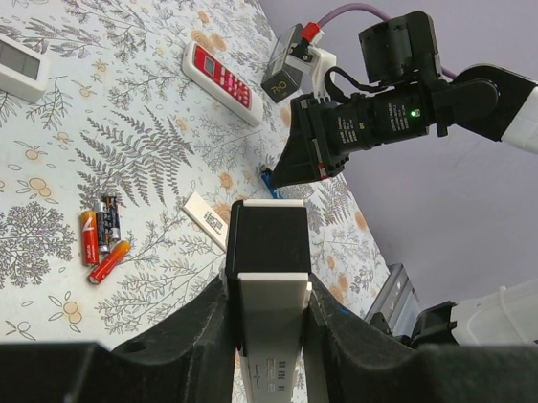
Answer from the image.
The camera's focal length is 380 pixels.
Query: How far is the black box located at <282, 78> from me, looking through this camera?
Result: 57.8 centimeters.
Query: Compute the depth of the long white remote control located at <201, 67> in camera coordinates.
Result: 45.9 centimeters.
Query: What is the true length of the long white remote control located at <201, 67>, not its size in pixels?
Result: 13.3 centimeters.
